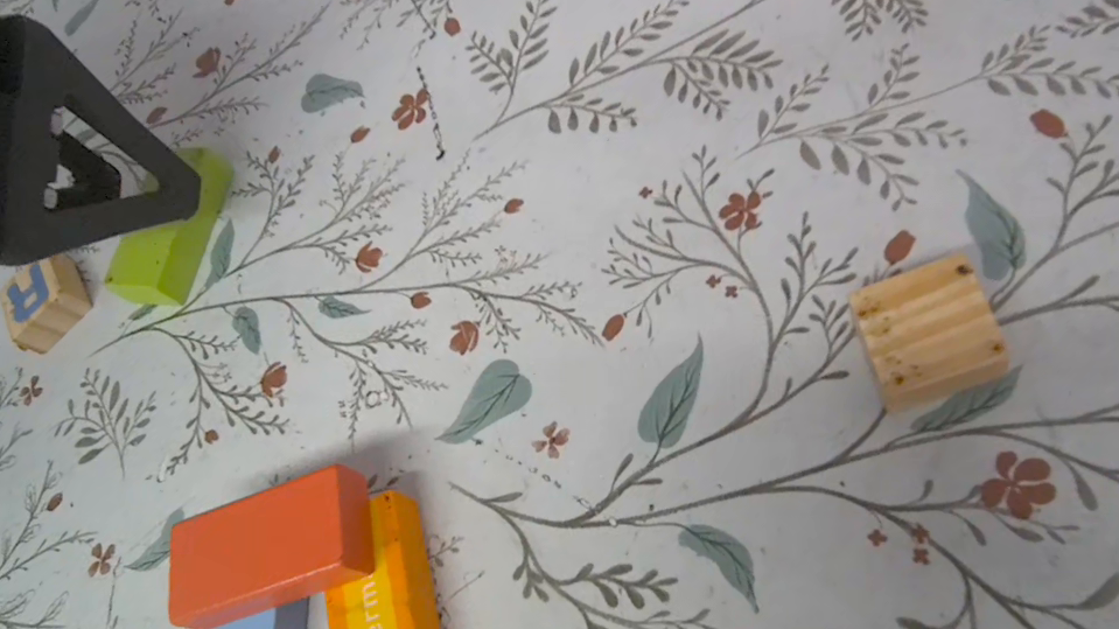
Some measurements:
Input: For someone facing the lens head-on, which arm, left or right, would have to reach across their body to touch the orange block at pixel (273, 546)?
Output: Left.
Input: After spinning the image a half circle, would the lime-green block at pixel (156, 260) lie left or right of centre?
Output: Right.
